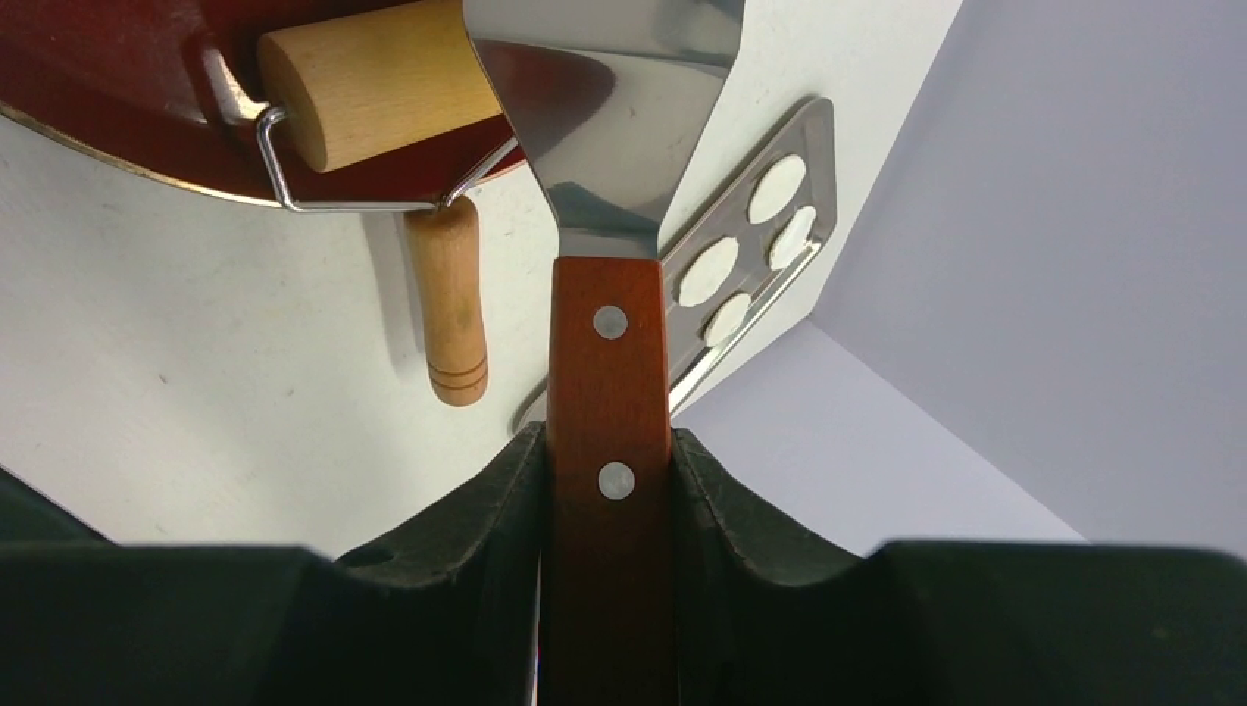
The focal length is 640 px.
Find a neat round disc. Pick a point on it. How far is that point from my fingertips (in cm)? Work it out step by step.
Where the fingertips would meet: pixel (605, 430), depth ≈ 14.9 cm
Neat round disc: pixel (708, 272), depth ≈ 53.6 cm
Ahead = object depth - fingertip depth = 53.6 - 14.9 = 38.7 cm
Right of the fingertips ≈ 7.8 cm
Down from the fingertips ≈ -8.5 cm
Distance = √(ahead² + right² + down²) = √(38.7² + 7.8² + (-8.5)²) = 40.4 cm
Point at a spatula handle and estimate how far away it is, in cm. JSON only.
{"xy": [608, 618], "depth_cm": 10.7}
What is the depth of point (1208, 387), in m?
0.57
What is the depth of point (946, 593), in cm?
3.2
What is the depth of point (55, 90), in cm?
16.3
